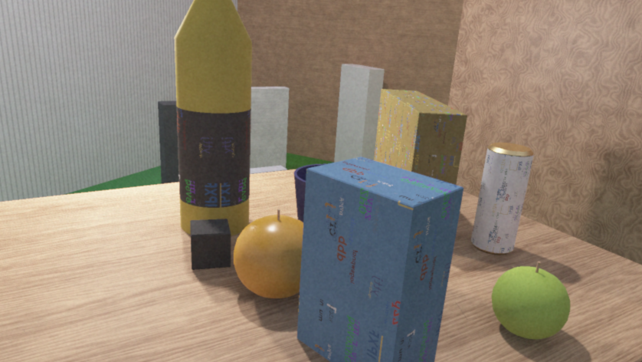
Input: So how far away from us is point (620,240) in this picture? Give it in cm. No need to be exact. Say it as you would aloud.
Output: seventy-seven centimetres
Input: How do the box at (375,266) and the can at (501,197) compare, which is closer to the camera?
Output: the box
Input: Distance, the box at (375,266) to the can at (501,197)? Give it in cm. No need to be exact. Say it as you would aloud.
Output: thirty centimetres
Input: 25 centimetres — is point (200,128) closer than that to the camera?
Output: no
Input: How far does point (230,293) lie from the point of view of this shot? Give it in cm. No need to be exact. Say it as you would aloud.
Output: forty-seven centimetres
Input: For the log: distance between point (414,271) and the block at (210,244)? Give it in cm. No need to be exact. Say it as you would aloud.
Output: twenty-six centimetres
Input: What depth would a depth sensor at the camera report for the block at (210,244)? Give it in cm. No need to be exact. Say it as you would aloud.
Output: fifty centimetres
Input: depth of point (414,271)
Give it in cm. No need to be exact. Say it as you would aloud.
Output: thirty-two centimetres
